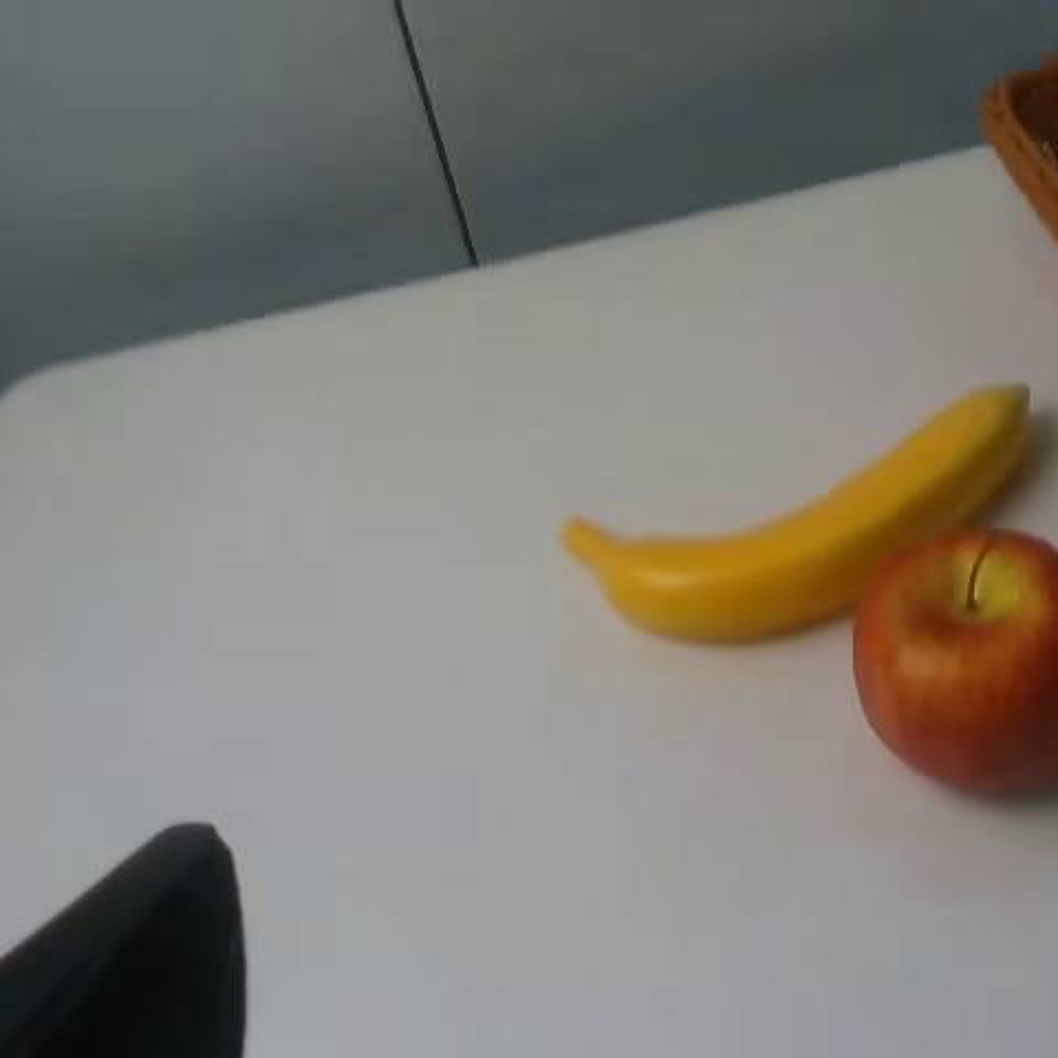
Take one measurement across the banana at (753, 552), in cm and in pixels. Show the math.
True size ≈ 17.2 cm
Edge pixels: (608, 598), (1018, 469)
Size in pixels = √((1018 - 608)² + (598 - 469)²) = 430 px
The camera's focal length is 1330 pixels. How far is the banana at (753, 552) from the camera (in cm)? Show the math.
Distance from the camera = focal length × true size / size in pixels = 1330 × 17.2 / 430 = 53.2 cm
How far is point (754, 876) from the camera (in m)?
0.44
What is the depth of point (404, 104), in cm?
69.3
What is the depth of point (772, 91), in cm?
72.2
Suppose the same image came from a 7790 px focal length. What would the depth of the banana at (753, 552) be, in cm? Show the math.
Distance from the camera = focal length × true size / size in pixels = 7790 × 17.2 / 430 = 311.6 cm
